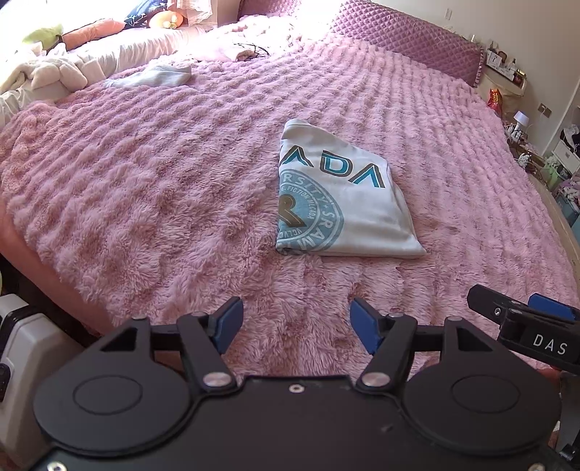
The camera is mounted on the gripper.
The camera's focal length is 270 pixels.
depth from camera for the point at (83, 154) ~44 centimetres.
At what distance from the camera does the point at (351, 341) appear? ~32 centimetres.
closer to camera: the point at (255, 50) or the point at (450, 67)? The point at (255, 50).
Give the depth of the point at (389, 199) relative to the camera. ~45 centimetres.
